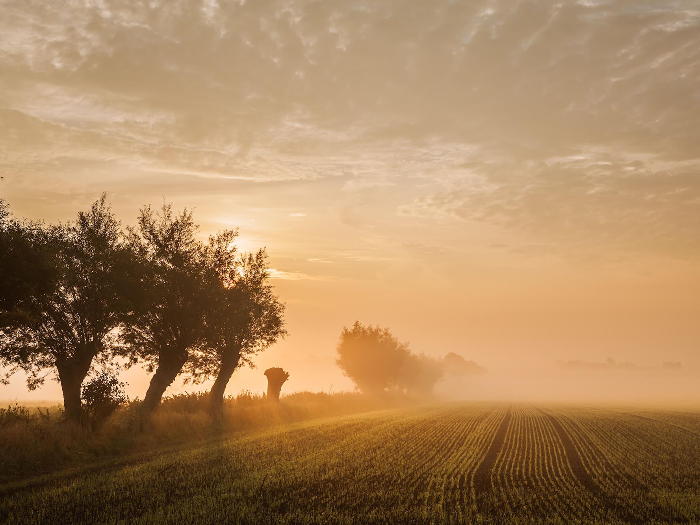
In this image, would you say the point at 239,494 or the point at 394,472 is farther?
the point at 394,472

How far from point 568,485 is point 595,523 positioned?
443 cm

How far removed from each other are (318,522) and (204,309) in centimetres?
2096

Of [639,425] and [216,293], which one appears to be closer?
[216,293]

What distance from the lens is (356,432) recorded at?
26.7 meters

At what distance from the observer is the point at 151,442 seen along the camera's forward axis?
71.8 feet

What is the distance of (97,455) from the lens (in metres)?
18.8

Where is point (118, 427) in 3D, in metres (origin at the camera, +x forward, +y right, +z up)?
(22.09, -10.92, -7.81)

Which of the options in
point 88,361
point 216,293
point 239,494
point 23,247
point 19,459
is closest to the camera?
point 239,494

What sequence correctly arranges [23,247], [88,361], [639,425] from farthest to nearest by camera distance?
[639,425], [88,361], [23,247]

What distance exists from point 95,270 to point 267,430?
43.9ft

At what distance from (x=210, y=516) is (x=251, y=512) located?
901 mm

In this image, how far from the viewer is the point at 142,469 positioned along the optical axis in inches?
597

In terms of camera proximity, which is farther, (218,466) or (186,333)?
(186,333)

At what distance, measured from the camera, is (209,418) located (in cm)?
2874

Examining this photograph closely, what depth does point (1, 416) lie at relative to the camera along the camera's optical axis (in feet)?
63.2

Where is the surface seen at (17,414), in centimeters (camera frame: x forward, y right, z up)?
(2048, -1450, -664)

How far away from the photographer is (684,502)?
13413 mm

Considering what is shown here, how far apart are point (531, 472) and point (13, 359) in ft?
72.7

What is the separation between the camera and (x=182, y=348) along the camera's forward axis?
2855cm

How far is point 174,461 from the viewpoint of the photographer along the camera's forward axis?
54.6 ft

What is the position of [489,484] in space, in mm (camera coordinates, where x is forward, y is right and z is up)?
(15054, 4563, -7239)

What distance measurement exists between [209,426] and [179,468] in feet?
43.1
